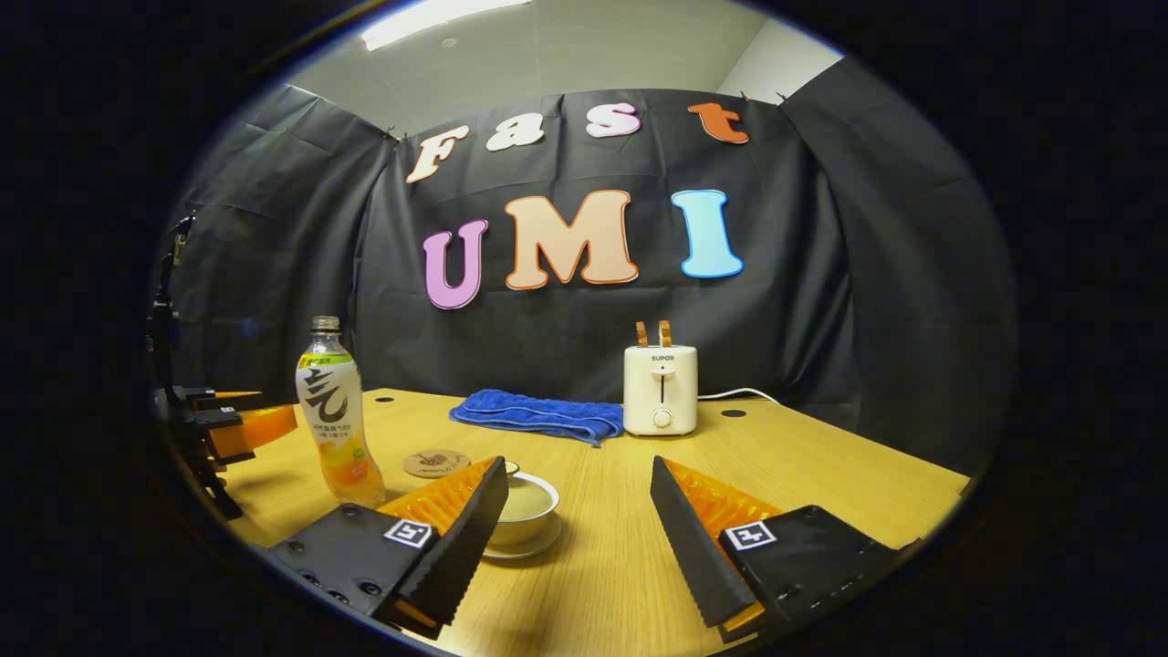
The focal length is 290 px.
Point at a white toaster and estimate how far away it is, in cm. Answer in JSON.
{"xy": [661, 390], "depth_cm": 42.7}
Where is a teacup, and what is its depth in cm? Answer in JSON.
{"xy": [529, 504], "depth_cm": 17.6}
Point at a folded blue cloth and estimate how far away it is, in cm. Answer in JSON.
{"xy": [534, 415], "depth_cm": 49.1}
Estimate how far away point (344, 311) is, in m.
0.842
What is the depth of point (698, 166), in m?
0.757
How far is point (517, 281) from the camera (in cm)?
79.8
